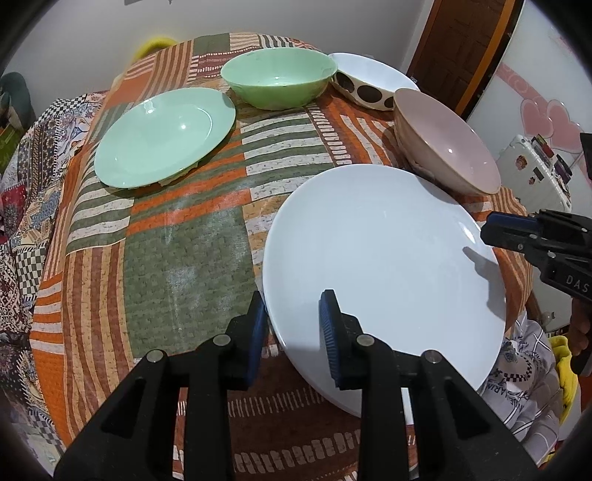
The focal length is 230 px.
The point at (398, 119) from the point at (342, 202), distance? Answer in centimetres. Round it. The point at (398, 119) and the point at (342, 202) sit about 11 cm from each other.
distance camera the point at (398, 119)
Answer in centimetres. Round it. Looking through the camera, the point at (398, 119) is about 18 cm away.
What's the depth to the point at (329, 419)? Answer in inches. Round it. The distance between the lens and the point at (329, 419) is 4 in.
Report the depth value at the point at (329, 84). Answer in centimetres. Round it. From where the picture was taken, the point at (329, 84) is about 28 cm away.
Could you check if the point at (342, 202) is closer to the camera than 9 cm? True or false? False.
